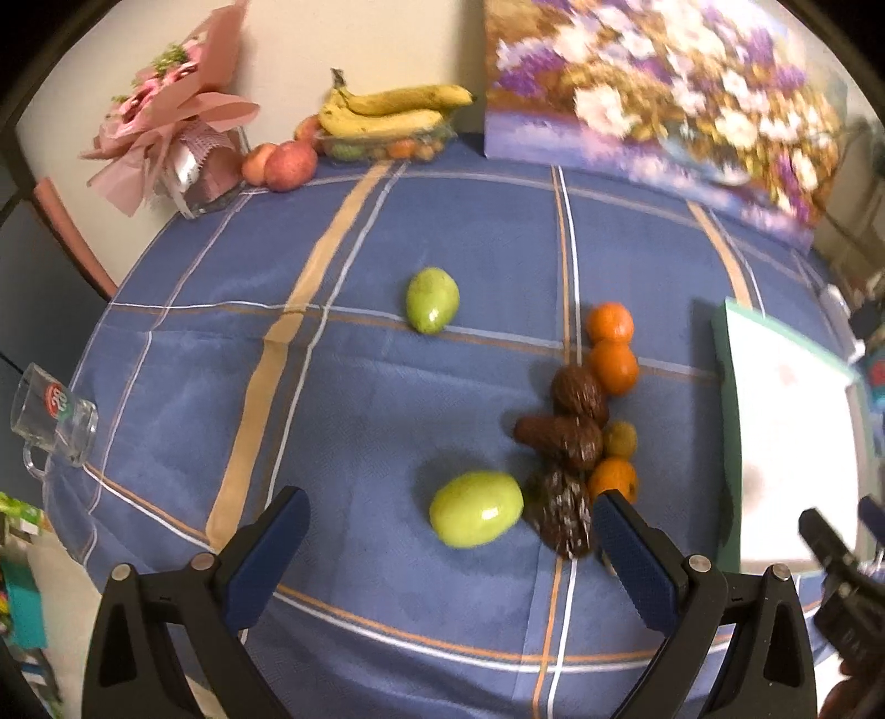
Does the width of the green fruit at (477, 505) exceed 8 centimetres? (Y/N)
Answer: N.
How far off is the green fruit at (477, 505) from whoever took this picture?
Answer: Its depth is about 0.160 metres.
